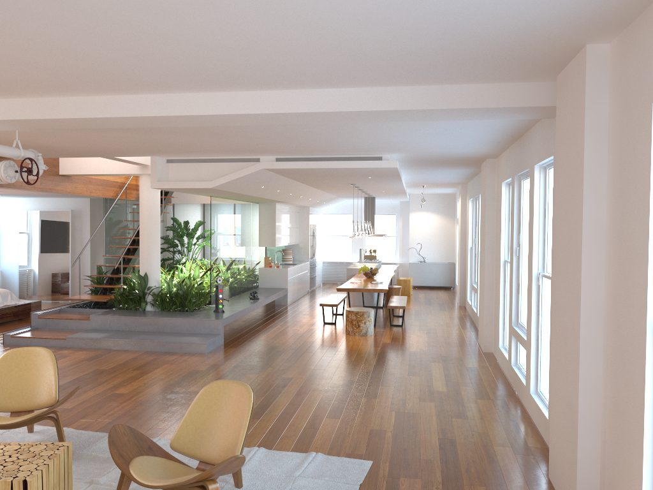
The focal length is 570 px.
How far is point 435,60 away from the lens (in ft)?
11.6

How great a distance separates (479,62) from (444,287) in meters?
13.3

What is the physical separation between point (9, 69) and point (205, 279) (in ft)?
21.8

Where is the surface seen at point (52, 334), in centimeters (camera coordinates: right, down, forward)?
(-406, 132, 837)

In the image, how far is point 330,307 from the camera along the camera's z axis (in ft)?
40.0

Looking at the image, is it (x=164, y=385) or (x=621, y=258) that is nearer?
(x=621, y=258)

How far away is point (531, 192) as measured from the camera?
536 cm

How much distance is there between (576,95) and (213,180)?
530 centimetres

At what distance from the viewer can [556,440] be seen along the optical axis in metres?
3.78

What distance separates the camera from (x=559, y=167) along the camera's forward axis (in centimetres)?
379

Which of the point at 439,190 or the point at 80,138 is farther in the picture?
the point at 439,190

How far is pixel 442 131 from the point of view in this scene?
564 cm

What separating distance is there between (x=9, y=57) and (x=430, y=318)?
878 centimetres

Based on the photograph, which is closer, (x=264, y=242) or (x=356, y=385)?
(x=356, y=385)

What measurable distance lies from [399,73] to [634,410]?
246cm

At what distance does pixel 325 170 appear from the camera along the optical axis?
784 cm

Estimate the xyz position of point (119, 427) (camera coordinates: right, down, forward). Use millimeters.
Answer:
(-1264, 1116, 3454)

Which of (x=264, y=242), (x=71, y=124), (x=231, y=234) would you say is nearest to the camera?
(x=71, y=124)

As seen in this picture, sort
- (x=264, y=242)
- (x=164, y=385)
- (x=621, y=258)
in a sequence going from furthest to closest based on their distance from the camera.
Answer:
(x=264, y=242), (x=164, y=385), (x=621, y=258)

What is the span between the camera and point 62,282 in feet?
42.0

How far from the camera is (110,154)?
25.0 ft

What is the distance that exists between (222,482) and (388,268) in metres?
10.8

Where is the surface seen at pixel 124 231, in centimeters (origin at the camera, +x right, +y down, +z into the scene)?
(-416, -28, 1165)
